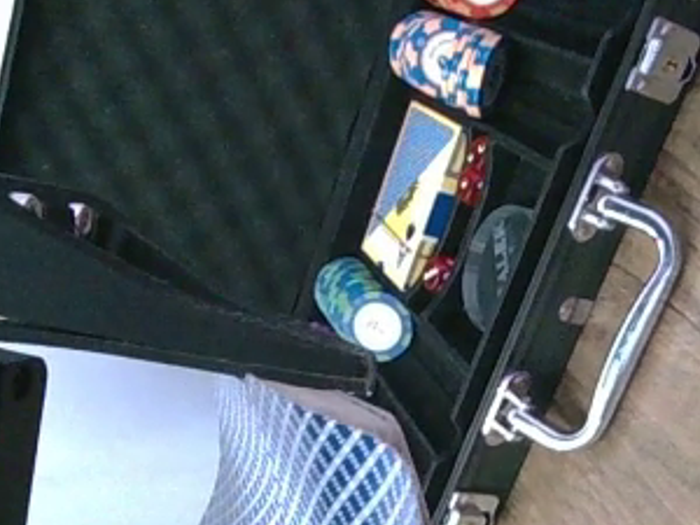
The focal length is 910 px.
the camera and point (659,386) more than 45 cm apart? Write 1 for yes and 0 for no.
0
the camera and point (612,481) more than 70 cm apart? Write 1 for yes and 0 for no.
0
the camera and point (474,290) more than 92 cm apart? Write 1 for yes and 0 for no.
0
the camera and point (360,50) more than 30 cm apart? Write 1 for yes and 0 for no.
1
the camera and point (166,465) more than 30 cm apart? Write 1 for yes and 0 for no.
1
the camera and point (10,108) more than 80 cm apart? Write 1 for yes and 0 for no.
0
